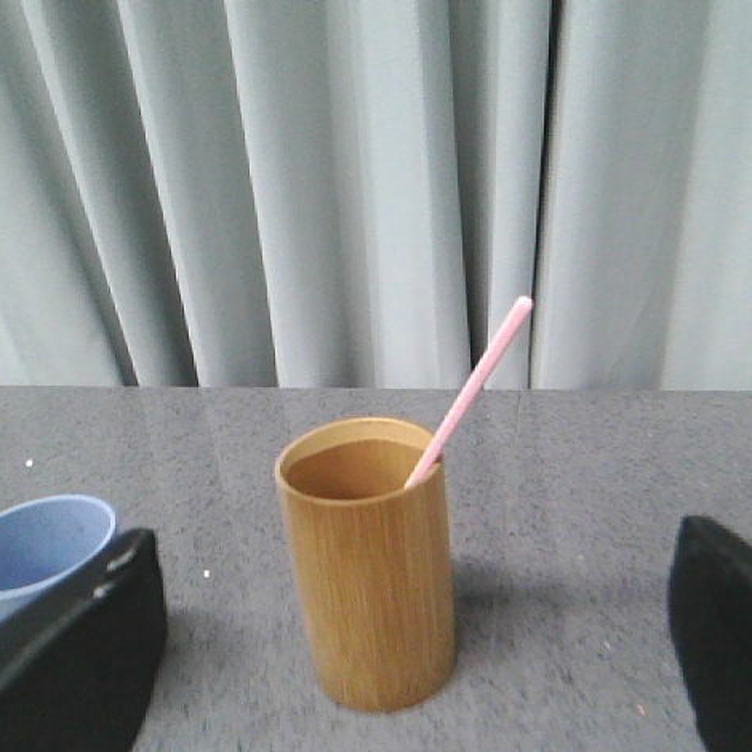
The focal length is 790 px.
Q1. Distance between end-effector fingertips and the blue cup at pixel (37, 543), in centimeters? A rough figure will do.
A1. 36 centimeters

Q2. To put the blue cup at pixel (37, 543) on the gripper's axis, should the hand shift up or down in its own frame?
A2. Down

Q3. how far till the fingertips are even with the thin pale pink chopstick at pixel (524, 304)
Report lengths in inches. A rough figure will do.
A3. 9 inches

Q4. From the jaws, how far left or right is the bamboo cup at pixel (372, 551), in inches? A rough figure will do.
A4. 1 inch left

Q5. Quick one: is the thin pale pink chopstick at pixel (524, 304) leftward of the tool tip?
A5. No

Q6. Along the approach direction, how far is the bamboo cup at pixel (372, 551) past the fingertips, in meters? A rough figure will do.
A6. 0.21 meters

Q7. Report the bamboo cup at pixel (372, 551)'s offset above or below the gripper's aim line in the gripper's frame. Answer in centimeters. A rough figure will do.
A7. Down by 13 centimeters

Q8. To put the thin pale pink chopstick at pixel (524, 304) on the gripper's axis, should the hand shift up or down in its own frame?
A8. Down

